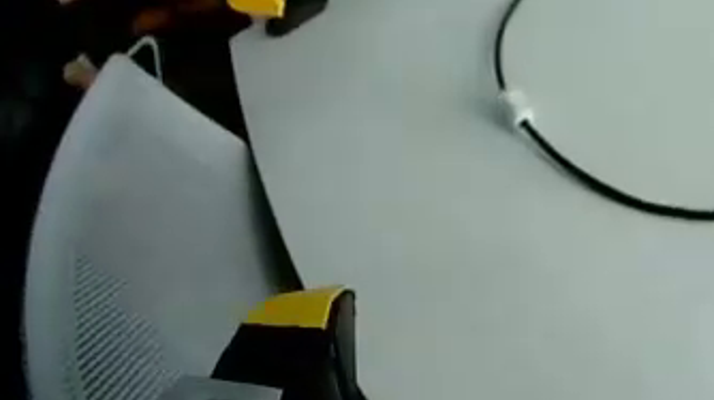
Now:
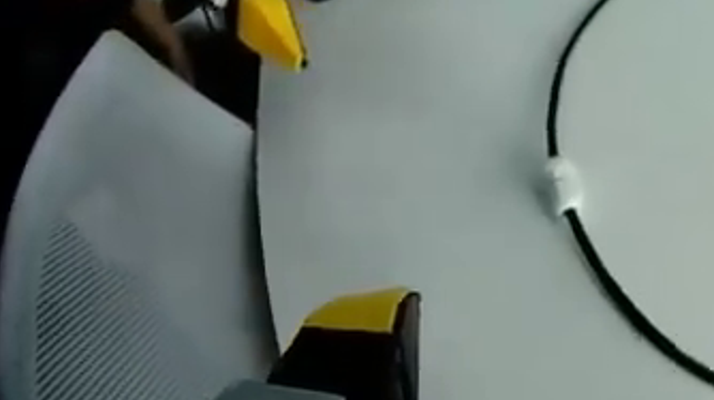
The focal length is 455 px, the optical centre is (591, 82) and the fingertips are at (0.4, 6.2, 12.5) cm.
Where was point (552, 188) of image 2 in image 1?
[507, 110]
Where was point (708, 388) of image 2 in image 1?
[662, 218]
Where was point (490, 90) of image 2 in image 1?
[444, 62]
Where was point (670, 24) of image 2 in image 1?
[578, 0]
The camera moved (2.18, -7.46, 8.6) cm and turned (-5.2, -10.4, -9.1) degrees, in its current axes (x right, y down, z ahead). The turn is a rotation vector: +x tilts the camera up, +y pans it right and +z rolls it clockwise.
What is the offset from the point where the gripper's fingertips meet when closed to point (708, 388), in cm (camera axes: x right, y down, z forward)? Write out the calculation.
In image 1: (662, 218)
Lens distortion: too large to triangulate
Estimated depth ≈ 17.0 cm
Right of the camera ≈ 5.4 cm
Down from the camera ≈ 14.1 cm
From the fingertips = (right, down, depth) − fingertips = (5.4, 14.1, 17.0) − (0.4, 6.2, 12.5) = (5.0, 7.9, 4.5) cm
Between the fingers? no
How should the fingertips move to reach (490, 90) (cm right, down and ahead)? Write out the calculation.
In image 1: (444, 62)
Lens distortion: small
Without the rotation = (444, 62) rotated by (5.2, 10.4, 9.1) degrees = (538, 6)
Parallax in y = 6 − 90 = -84 px
Pixels from centre = 6 − 82 = -76 px
Depth = (focal length × move down − pixels from centre × move ahead) / parallax = (455 × (-7.46) − (-76) × 8.6) / (-84) = (-3394.3 − (-653.6)) / (-84) = -2740.7 / (-84) = 32.6 cm
Right of the camera ≈ -7.4 cm
Down from the camera ≈ 0.6 cm
From the fingertips = (right, down, depth) − fingertips = (-7.4, 0.6, 32.6) − (0.4, 6.2, 12.5) = (-7.8, -5.6, 20.1) cm
Between the fingers? no
